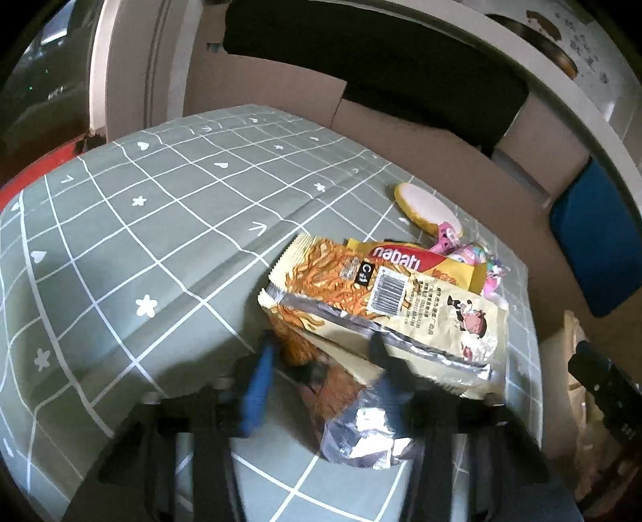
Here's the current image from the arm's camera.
From the viewpoint of this photo, pixel (514, 263) is thirty-four centimetres away.
The direct distance between pixel (324, 279) and pixel (459, 131) works out to thirty-seven centimetres.
In this image, the depth of pixel (185, 408) is roughly six centimetres.
Between pixel (265, 196) and pixel (514, 263), the distance is forty-two centimetres.
Measured in 3D, the distance from pixel (256, 264) to pixel (185, 408) is ten centimetres.
Pixel (324, 279) sits deeper in the scene than pixel (152, 322), by five centimetres.
